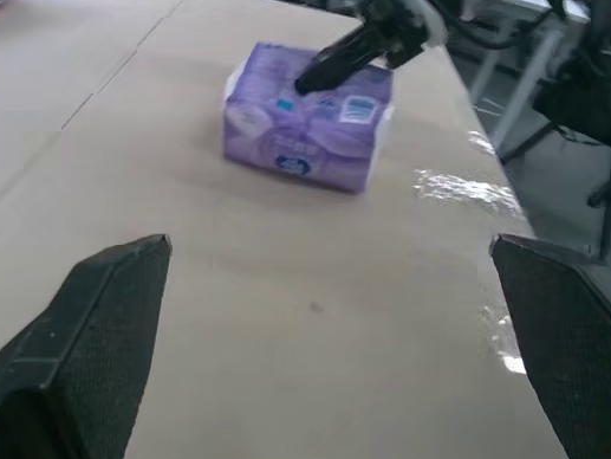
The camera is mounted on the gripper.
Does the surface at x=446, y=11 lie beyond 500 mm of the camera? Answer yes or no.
no

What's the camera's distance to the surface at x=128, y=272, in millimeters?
76 mm

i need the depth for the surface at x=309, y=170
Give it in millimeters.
341 mm

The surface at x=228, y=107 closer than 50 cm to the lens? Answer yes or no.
yes

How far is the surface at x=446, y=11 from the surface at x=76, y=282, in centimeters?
32.4 cm

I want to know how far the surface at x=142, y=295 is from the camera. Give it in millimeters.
82 mm

